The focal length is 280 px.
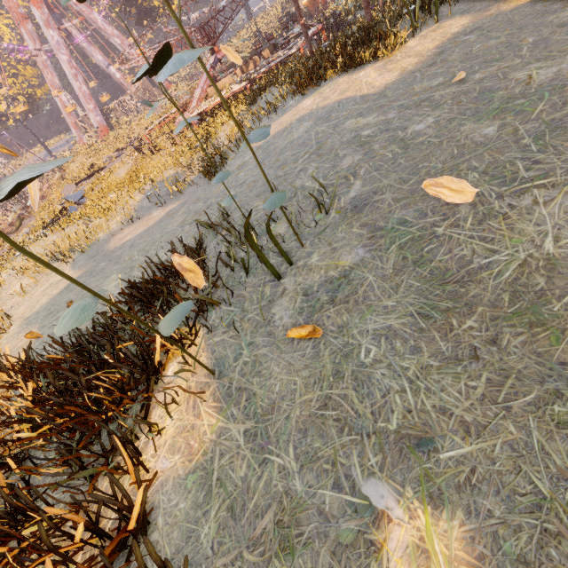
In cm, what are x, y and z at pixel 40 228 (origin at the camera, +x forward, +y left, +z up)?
(1761, 1511, 344)

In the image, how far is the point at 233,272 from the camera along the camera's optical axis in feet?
10.2

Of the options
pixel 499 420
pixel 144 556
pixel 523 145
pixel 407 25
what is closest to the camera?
pixel 499 420

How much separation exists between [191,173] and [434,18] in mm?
7459

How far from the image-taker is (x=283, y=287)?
106 inches

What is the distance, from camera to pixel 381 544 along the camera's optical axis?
127 centimetres

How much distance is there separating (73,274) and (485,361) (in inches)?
310

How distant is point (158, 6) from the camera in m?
34.9

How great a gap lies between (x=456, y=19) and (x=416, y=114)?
13.6ft

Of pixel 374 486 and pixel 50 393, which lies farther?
pixel 50 393

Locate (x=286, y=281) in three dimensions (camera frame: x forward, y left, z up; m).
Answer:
(2.73, -0.02, 0.02)

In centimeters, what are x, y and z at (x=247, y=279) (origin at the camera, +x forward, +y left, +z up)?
(305, 40, 5)

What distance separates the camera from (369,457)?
150cm

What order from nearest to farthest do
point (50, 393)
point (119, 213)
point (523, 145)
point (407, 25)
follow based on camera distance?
point (523, 145), point (50, 393), point (407, 25), point (119, 213)

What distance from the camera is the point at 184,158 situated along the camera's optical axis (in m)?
10.0

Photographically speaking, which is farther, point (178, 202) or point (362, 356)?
point (178, 202)

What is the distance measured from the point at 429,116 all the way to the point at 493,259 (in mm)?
2685

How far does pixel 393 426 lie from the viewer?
1549mm

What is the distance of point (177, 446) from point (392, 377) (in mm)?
1594

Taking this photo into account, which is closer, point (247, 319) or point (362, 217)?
point (247, 319)

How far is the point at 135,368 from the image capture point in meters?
2.62

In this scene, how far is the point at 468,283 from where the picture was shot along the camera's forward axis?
1896 mm

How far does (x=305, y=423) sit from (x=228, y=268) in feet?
6.84
